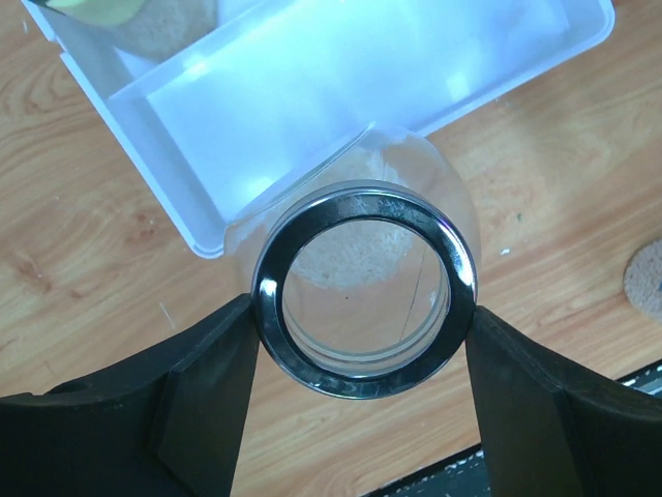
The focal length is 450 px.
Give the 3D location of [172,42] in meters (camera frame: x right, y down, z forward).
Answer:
(-0.088, -0.114, 0.255)

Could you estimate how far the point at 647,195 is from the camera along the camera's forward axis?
288 millimetres

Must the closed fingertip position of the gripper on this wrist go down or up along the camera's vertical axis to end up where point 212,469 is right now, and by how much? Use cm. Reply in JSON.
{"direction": "down", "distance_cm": 3.1}

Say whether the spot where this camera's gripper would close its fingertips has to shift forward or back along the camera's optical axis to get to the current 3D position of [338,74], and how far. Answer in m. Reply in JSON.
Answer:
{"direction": "forward", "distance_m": 0.129}

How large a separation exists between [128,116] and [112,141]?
40 mm

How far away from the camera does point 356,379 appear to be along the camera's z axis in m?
0.138

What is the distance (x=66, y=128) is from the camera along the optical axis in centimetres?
29.9

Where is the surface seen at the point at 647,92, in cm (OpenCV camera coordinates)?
(20.3, -10.0, 27.1)

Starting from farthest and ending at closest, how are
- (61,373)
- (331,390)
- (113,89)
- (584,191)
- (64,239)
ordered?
(61,373) → (64,239) → (584,191) → (113,89) → (331,390)

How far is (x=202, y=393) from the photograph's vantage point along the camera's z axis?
97 mm

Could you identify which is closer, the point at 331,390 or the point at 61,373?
the point at 331,390

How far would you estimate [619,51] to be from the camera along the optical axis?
265 mm

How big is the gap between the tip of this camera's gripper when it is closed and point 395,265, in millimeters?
23

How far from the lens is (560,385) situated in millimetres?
76

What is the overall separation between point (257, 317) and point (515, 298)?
23.9 centimetres

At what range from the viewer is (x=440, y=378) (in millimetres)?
334

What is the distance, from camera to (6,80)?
0.962ft

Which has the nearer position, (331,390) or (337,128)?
(331,390)

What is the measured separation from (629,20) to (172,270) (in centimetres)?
33.9

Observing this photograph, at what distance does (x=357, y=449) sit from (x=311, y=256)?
10.83 inches

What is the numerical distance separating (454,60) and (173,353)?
24.8cm

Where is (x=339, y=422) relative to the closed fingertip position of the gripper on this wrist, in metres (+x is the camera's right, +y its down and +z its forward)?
(-0.003, 0.117, 0.201)

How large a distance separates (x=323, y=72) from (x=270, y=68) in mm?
33

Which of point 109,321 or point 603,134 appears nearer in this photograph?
point 603,134

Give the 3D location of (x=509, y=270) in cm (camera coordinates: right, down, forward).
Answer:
(12.7, 1.6, 30.8)

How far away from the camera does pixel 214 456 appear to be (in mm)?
106

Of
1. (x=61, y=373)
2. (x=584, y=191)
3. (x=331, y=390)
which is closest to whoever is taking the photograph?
(x=331, y=390)
